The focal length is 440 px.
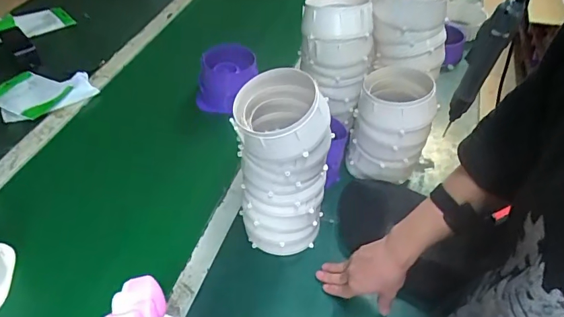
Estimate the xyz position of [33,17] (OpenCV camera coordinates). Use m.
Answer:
(-0.653, -0.370, 1.166)

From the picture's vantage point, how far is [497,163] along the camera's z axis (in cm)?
48.4

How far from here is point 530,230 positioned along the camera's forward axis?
0.314 metres

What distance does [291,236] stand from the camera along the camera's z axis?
680 mm

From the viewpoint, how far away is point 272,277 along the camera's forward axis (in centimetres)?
68.7

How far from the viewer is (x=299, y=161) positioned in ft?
1.877

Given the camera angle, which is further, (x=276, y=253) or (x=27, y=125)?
(x=27, y=125)

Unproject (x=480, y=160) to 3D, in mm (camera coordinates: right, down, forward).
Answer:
(218, 2, 488)

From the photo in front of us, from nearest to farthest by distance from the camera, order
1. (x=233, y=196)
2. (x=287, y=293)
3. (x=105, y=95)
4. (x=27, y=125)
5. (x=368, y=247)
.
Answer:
(x=368, y=247)
(x=287, y=293)
(x=233, y=196)
(x=27, y=125)
(x=105, y=95)

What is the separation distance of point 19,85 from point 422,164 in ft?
2.877

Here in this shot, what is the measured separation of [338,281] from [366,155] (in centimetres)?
22.7

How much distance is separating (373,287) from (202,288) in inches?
9.90

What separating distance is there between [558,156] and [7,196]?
40.48 inches

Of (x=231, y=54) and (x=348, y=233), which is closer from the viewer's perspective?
(x=348, y=233)

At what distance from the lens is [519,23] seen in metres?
0.590

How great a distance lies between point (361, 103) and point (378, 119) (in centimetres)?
5.5

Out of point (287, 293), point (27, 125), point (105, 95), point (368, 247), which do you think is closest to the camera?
point (368, 247)

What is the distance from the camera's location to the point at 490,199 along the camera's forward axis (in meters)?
0.504

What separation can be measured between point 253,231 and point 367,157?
0.775 feet

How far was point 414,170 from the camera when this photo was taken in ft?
2.705

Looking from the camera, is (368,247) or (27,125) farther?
(27,125)

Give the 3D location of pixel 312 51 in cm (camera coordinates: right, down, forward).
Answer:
(5.2, -18.3, 75.8)

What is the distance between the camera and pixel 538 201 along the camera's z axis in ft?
1.589
